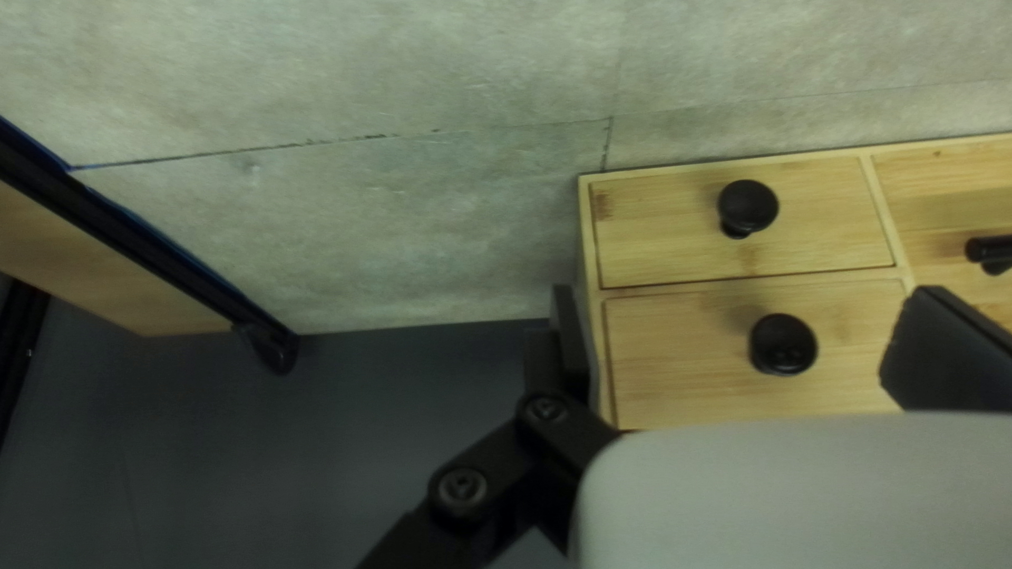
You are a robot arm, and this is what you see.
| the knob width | 3 centimetres. |
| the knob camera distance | 26 centimetres. |
